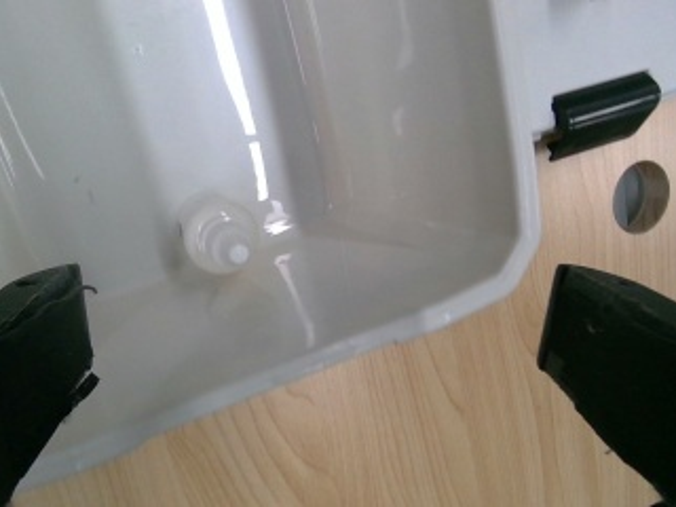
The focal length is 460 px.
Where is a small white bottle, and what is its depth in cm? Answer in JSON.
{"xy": [218, 231], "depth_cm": 23.5}
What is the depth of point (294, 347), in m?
0.130
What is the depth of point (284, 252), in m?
0.235
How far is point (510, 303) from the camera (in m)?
0.294
